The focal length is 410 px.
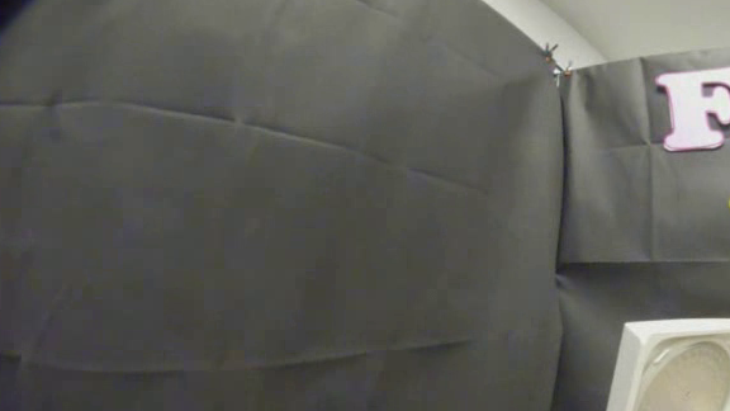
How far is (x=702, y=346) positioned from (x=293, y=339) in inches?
25.89

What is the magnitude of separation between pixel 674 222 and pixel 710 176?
8.09 inches

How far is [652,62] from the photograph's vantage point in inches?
46.58

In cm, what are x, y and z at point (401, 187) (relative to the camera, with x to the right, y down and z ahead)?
(7.7, -4.5, 88.1)

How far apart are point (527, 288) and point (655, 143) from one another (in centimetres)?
70.4

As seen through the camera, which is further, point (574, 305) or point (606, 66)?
point (606, 66)

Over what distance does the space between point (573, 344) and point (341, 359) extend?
30.11 inches

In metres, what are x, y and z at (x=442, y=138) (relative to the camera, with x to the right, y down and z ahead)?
(0.185, -0.191, 0.995)

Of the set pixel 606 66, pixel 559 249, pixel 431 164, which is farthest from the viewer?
pixel 606 66

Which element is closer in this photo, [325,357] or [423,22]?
[325,357]

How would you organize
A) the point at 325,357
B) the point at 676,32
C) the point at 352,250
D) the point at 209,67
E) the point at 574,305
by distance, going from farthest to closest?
the point at 676,32, the point at 574,305, the point at 352,250, the point at 325,357, the point at 209,67

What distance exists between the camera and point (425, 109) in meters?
0.969

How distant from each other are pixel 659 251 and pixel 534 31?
230.9 cm

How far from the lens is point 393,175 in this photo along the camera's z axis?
0.873 m

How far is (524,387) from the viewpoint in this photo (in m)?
0.975

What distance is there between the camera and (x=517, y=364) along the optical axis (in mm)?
989

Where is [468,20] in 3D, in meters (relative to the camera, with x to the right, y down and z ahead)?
(0.267, -0.690, 1.170)

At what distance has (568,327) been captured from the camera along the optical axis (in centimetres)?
107.3

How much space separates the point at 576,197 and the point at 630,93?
20.41 inches

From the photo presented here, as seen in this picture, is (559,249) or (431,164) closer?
(431,164)

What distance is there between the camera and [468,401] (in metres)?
0.875

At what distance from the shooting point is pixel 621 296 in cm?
97.1

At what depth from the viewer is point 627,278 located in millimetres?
977
